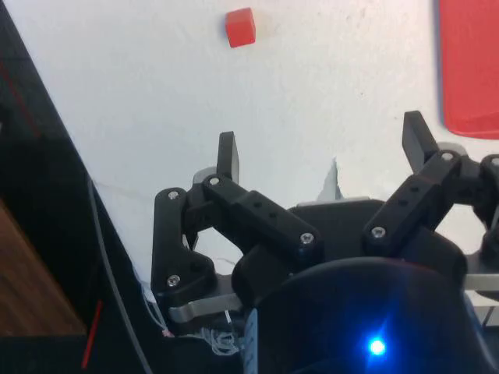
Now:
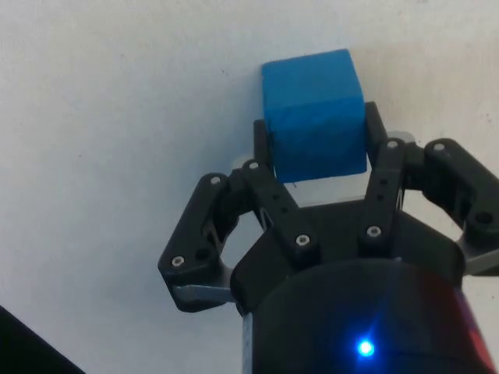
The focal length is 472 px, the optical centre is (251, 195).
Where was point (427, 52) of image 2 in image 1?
out of view
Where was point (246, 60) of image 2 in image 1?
out of view
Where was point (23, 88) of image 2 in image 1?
out of view
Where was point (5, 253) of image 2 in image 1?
out of view
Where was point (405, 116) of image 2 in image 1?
out of view
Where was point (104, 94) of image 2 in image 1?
out of view
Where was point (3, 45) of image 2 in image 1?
out of view
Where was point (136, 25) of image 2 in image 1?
out of view
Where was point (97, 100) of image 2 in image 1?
out of view
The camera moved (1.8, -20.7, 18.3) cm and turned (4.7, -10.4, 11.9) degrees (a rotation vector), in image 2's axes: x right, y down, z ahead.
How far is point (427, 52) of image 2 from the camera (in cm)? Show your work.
Match in image 1: out of view, so can't triangulate
Depth ≈ 26.5 cm
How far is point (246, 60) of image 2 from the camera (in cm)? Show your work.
Match in image 1: out of view, so can't triangulate
Depth ≈ 27.0 cm
